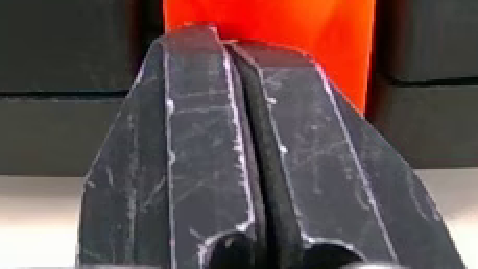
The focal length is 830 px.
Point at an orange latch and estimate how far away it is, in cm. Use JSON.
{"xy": [303, 5], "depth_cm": 10.0}
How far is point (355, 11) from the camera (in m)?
0.11
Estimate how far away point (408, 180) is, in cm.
6.9
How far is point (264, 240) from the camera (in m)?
0.06
